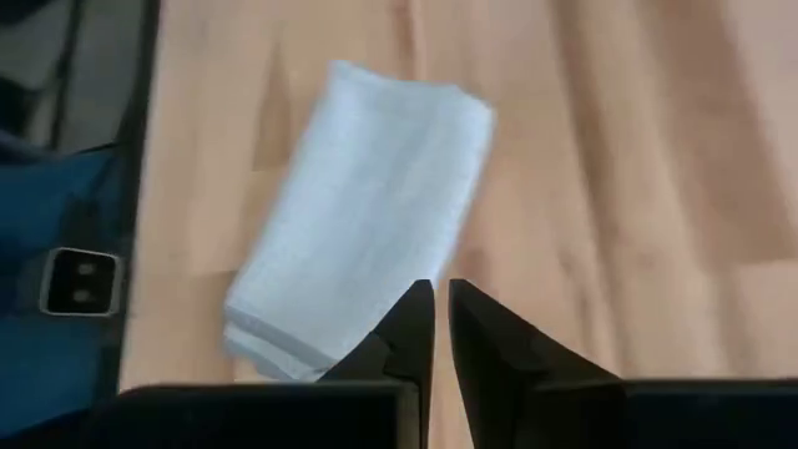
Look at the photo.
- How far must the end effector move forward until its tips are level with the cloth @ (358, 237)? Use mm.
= 128
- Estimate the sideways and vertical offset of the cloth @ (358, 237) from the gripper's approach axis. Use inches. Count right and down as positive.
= (-1.5, 1.4)
